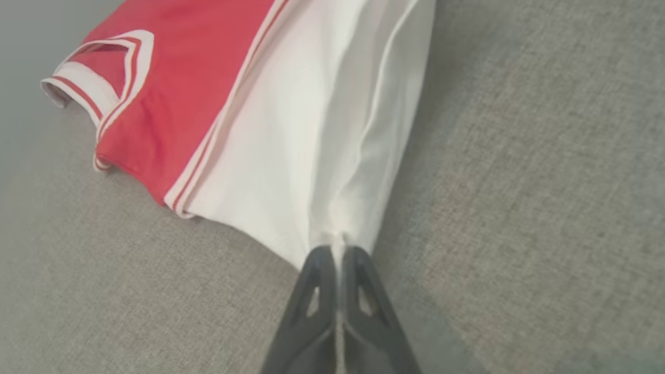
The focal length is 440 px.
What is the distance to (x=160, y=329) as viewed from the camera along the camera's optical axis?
0.174 m

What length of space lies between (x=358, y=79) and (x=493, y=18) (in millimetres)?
66

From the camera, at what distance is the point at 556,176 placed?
0.132 m

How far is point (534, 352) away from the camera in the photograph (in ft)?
0.383

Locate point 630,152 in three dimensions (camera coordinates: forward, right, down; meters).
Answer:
(0.127, 0.088, -0.010)

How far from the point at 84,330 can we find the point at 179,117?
105 mm

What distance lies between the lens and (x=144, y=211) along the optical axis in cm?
20.9

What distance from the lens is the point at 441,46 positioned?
6.54 inches

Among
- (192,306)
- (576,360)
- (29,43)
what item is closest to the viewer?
(576,360)

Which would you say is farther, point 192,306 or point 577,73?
point 192,306

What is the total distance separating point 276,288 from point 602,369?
0.334 feet

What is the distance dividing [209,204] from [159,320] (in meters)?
0.051

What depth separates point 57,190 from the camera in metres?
0.268

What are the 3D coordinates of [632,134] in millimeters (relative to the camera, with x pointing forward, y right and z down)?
(128, 90, -16)

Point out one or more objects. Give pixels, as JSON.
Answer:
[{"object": "white cloth", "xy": [330, 120]}]

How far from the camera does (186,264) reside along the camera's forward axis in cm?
18.1

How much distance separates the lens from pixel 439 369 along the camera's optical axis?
0.124 meters

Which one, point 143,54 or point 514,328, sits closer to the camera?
point 514,328
